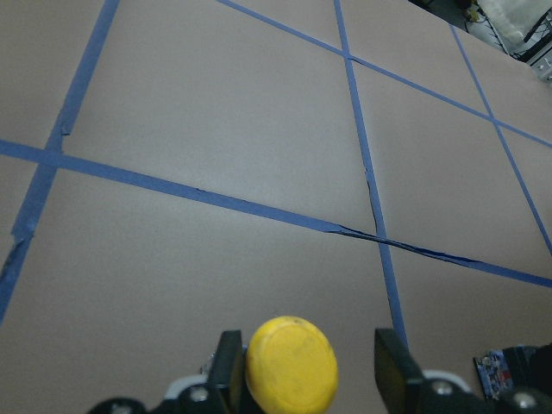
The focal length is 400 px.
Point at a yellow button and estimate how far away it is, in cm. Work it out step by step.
Pixel: (291, 364)
Endpoints: (247, 365), (336, 365)
Size in pixels = 336 − 247 = 89 px
Actual size ≈ 3.5 cm
Distance from the camera = focal length × actual size ÷ size in pixels = 400 × 3.5 ÷ 89 = 15.7 cm
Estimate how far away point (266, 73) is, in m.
0.365
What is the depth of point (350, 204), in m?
0.326
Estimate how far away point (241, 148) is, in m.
0.303
